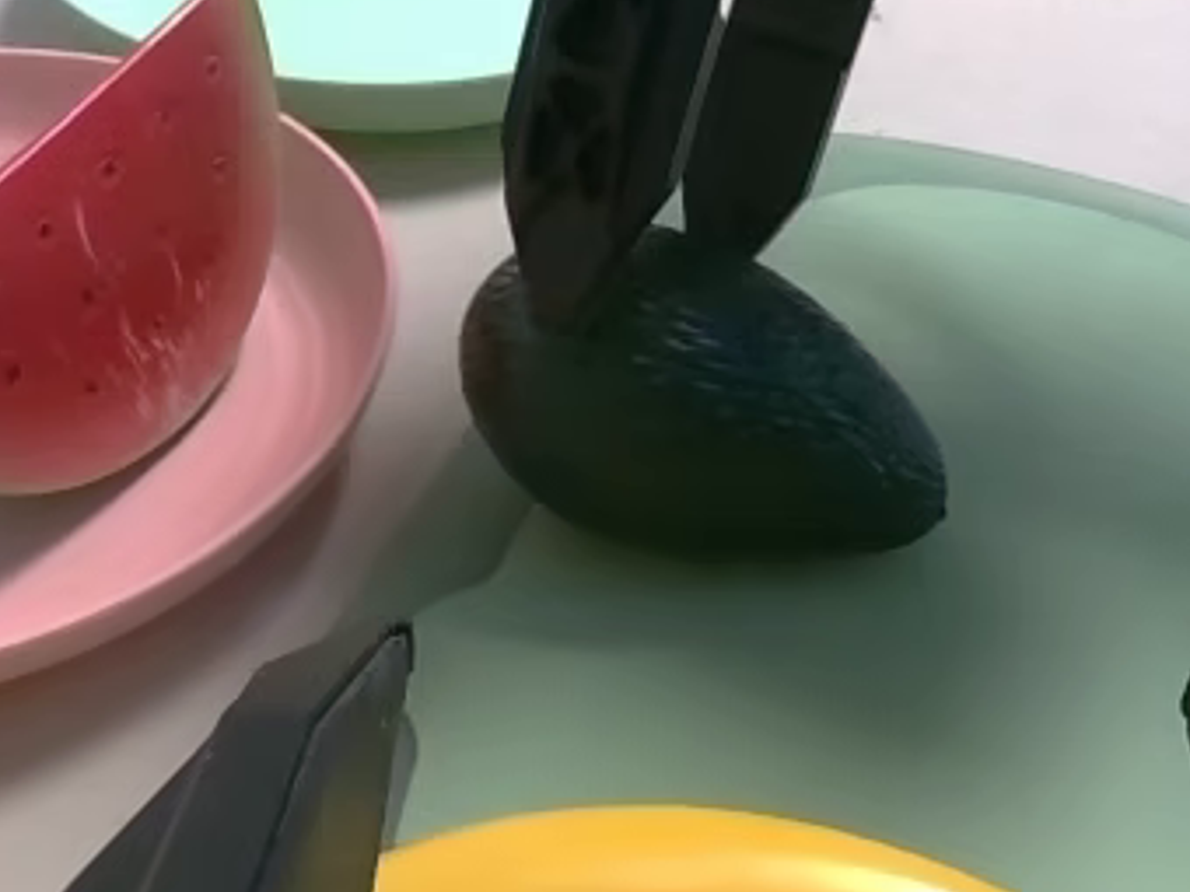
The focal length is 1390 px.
When the wrist drifts right in the image from above the dark green toy avocado, is it going toward or away from the watermelon wedge? Answer in JSON.
=> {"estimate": "away from"}
Which way should the watermelon wedge slide to reach the farther side edge of the photo, right or left? Answer in JSON.
=> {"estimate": "right"}
